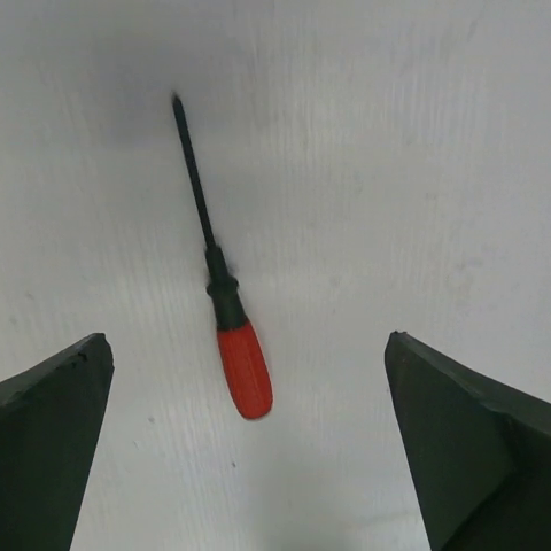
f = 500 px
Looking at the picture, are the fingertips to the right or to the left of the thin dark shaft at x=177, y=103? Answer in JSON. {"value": "right"}
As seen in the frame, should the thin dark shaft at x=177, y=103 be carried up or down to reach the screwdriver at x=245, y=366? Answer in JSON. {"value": "down"}
